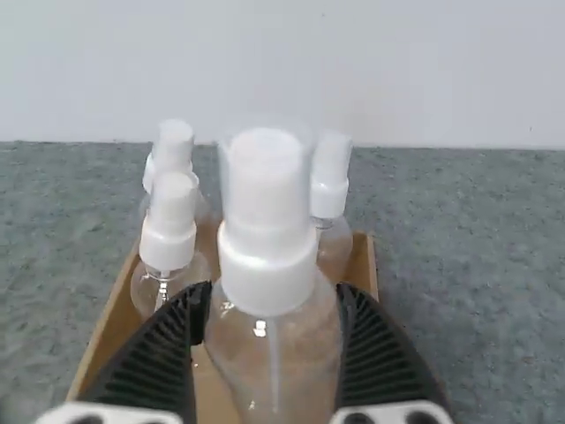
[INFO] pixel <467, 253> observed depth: 415 millimeters.
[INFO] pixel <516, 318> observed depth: 362 millimeters.
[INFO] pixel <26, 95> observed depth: 495 millimeters.
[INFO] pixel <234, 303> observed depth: 108 millimeters.
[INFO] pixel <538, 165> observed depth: 506 millimeters.
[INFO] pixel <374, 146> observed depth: 564 millimeters.
